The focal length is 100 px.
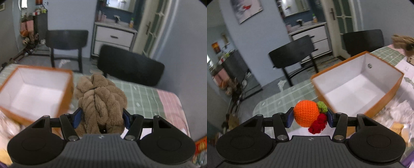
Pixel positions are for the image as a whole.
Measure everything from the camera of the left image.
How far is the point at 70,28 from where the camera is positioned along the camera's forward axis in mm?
1450

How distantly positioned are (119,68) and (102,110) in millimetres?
470

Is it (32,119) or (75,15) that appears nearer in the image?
(32,119)

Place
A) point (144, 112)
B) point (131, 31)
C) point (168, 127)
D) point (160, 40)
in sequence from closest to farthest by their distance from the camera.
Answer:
point (168, 127) → point (144, 112) → point (160, 40) → point (131, 31)

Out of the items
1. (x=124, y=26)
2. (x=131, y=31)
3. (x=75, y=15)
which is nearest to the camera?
(x=75, y=15)

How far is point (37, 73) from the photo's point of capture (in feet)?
1.085

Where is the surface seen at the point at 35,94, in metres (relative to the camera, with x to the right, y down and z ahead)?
(-0.308, 0.031, 0.362)

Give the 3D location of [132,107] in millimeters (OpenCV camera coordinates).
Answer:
(130, 86, 403)

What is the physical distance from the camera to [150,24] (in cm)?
116.6

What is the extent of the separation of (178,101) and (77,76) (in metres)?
0.627

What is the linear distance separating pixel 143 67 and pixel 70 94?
0.421m

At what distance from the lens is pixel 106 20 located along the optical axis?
5.707 feet

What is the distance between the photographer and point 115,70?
567mm

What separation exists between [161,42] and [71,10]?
148.6cm

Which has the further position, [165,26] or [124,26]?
[124,26]

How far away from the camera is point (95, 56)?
2010 mm

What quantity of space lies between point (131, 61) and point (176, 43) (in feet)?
1.551

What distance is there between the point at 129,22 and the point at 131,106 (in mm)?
2032

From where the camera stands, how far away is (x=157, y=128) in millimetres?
63

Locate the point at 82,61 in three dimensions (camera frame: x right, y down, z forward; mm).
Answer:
(-407, -526, 1916)

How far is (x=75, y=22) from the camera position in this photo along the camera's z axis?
1365 millimetres

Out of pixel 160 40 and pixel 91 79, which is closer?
pixel 91 79

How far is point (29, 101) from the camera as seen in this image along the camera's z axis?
0.330 meters
